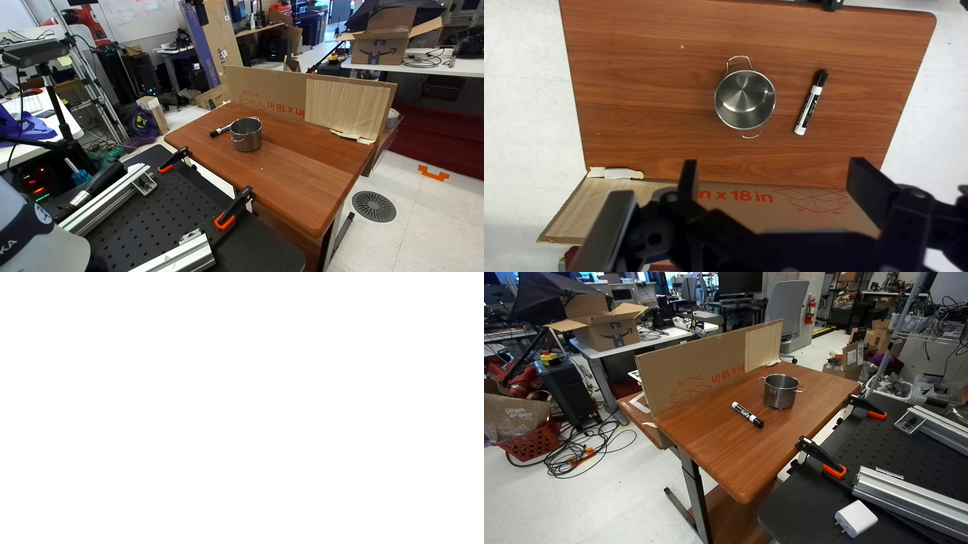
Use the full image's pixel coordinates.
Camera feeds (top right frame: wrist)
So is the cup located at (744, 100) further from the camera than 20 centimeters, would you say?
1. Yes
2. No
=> 1
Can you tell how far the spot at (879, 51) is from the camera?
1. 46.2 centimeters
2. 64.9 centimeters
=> 1
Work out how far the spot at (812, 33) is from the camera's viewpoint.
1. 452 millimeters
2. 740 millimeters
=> 1
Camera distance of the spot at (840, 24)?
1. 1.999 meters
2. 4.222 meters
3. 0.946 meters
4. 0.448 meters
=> 4
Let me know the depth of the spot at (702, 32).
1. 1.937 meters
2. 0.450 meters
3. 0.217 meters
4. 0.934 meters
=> 2
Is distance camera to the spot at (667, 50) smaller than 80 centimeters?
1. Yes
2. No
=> 1
